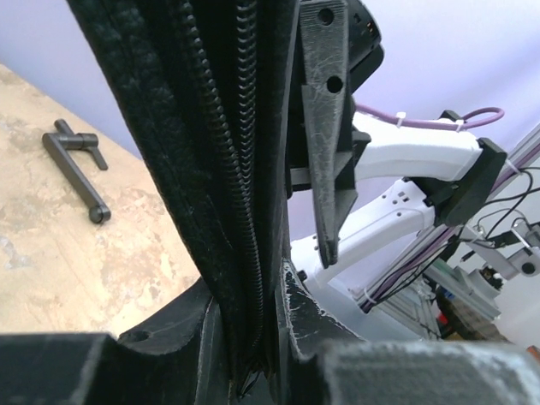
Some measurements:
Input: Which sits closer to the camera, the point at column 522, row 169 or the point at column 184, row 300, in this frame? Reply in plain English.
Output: That's the point at column 184, row 300.
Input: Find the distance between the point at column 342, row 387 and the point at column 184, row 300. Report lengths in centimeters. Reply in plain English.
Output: They're about 7.2 centimeters apart.
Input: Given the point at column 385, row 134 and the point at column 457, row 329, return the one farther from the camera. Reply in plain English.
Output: The point at column 457, row 329 is further away.
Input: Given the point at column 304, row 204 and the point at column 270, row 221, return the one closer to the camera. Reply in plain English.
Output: The point at column 270, row 221, by the look of it.
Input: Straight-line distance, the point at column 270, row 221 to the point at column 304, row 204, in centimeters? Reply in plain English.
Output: 70.5 centimeters or so.
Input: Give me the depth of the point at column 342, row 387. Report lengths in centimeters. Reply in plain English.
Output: It's roughly 3.0 centimeters from the lens.
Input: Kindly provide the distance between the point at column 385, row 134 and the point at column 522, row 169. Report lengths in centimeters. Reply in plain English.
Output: I'd say 44.5 centimeters.
